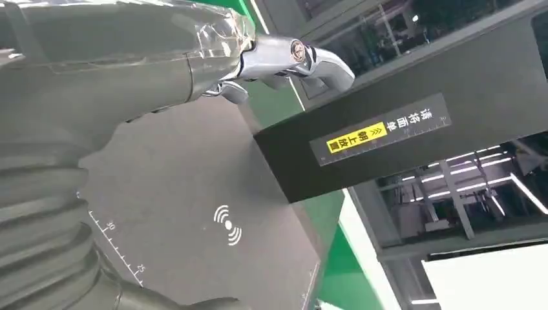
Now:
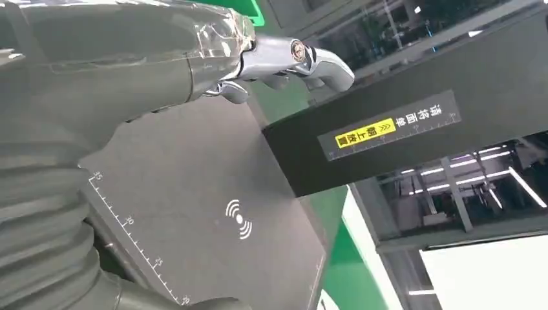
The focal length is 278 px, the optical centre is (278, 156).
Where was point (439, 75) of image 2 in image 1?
[429, 79]
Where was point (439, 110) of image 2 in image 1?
[430, 114]
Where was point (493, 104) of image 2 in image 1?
[484, 107]
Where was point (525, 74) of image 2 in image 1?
[515, 77]
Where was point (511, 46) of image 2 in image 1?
[499, 49]
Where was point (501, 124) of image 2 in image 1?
[492, 127]
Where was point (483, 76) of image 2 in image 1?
[473, 79]
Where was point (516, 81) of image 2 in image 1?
[506, 83]
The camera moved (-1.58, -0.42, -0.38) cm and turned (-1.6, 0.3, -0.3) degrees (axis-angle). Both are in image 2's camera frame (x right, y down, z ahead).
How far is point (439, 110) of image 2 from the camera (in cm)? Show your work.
Match in image 1: (430, 114)
Lens distortion: small
Corrected for the turn = (430, 114) rotated by (1.6, -0.3, 0.3) degrees = (429, 107)
Disparity in x = 429 − 439 = -10 px
Pixels from centre = 429 − 278 = 151 px
Depth = (focal length × move right − pixels from centre × move ahead) / disparity = (278 × (-1.58) − 151 × (-0.38)) / (-10) = (-439.24 − (-57.38)) / (-10) = -381.86 / (-10) = 38.2 cm
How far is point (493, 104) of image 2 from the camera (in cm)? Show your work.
Match in image 1: (484, 107)
Lens distortion: small
Corrected for the turn = (484, 107) rotated by (1.6, -0.3, 0.3) degrees = (483, 100)
Disparity in x = 483 − 493 = -10 px
Pixels from centre = 483 − 278 = 205 px
Depth = (focal length × move right − pixels from centre × move ahead) / disparity = (278 × (-1.58) − 205 × (-0.38)) / (-10) = (-439.24 − (-77.9)) / (-10) = -361.34 / (-10) = 36.1 cm
